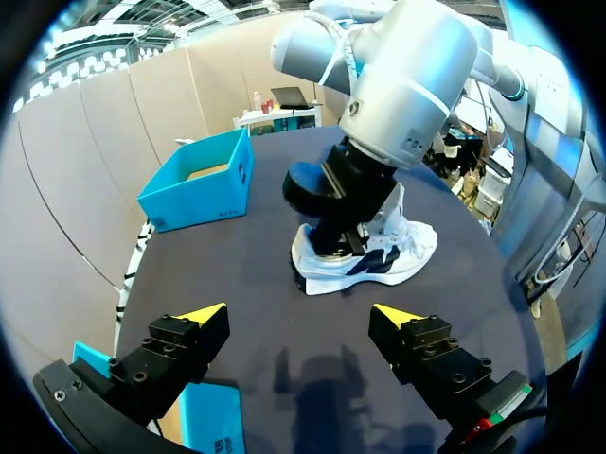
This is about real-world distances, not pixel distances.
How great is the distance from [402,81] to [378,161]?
8.4cm

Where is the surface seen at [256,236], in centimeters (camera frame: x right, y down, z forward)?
(-10.4, 1.2, 45.6)

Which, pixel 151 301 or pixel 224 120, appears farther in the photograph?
pixel 224 120

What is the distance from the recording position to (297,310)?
32.5 centimetres

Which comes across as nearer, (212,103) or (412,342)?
(412,342)

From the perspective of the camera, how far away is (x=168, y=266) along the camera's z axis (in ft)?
1.375

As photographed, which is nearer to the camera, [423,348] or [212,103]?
[423,348]

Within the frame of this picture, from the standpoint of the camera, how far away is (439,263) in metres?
0.345

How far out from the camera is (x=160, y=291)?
1.204 ft

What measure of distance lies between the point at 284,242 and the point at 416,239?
26.9cm

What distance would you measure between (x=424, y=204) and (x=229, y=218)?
1.757ft

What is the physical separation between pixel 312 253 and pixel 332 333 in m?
0.136

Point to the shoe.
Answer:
[365,260]

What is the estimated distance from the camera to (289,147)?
2.663ft

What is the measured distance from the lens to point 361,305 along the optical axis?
317mm

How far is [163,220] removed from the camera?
481 mm

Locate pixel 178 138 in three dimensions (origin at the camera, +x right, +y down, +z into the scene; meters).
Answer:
(-1.603, -1.222, 2.054)

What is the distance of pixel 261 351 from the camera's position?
0.277 m
